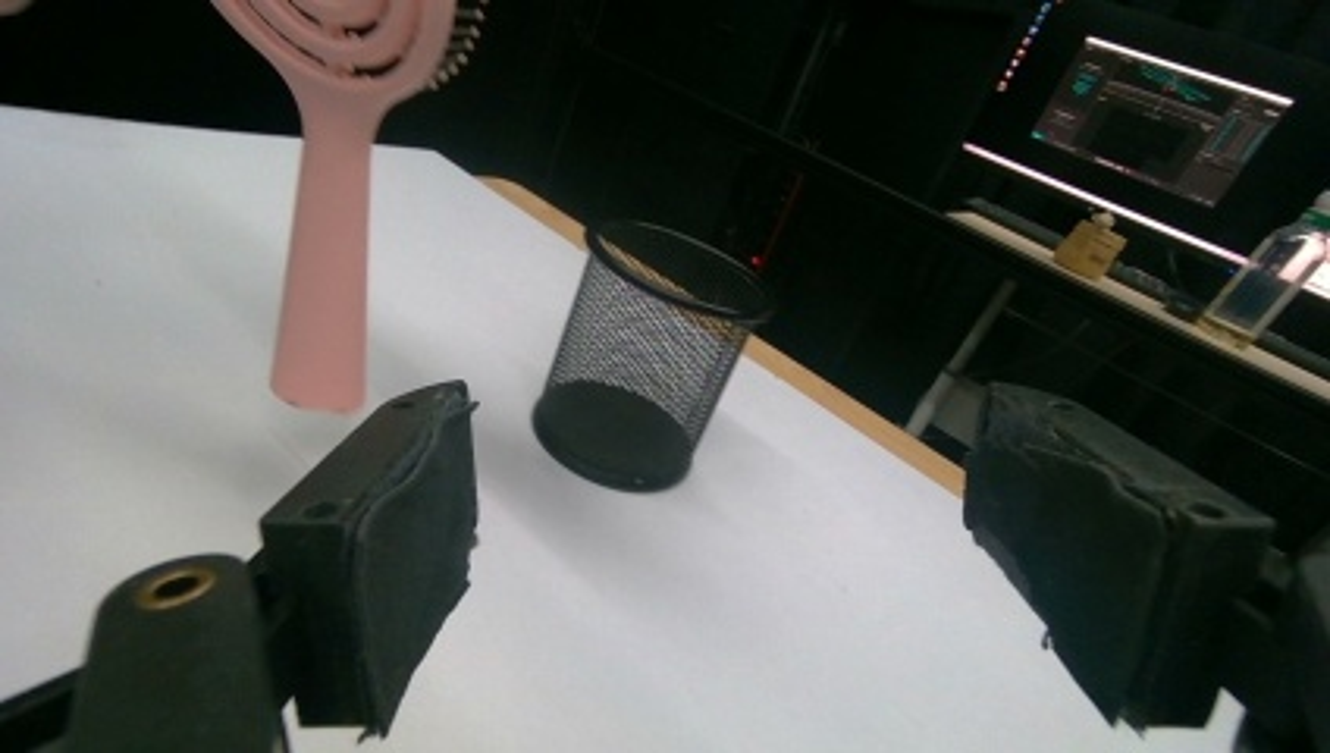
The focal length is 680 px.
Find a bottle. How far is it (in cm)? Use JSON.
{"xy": [1287, 258], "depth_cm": 103.3}
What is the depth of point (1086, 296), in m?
1.03
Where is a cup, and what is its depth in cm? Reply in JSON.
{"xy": [672, 305], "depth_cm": 26.6}
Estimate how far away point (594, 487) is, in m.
0.31
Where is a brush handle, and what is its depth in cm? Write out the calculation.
Pixel: (324, 293)
Opposite edges: (315, 406), (349, 109)
Size in the image = sqrt((349 - 315)^2 + (406 - 109)^2) = 299 px
True size ≈ 9.4 cm
Depth = focal length * true size / size in the image = 680 * 9.4 / 299 = 21.4 cm
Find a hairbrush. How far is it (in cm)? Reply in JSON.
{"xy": [359, 54], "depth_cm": 17.4}
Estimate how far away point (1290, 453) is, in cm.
135.4
